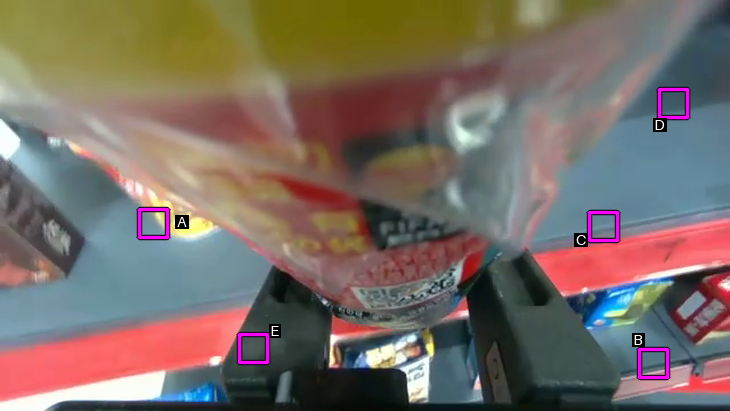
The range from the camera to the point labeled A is 0.331 meters.
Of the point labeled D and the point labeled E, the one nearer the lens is the point labeled E.
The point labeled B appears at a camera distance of 0.583 meters.
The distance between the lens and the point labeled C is 0.275 meters.
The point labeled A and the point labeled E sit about 0.309 meters from each other.
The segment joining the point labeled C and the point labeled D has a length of 0.205 meters.
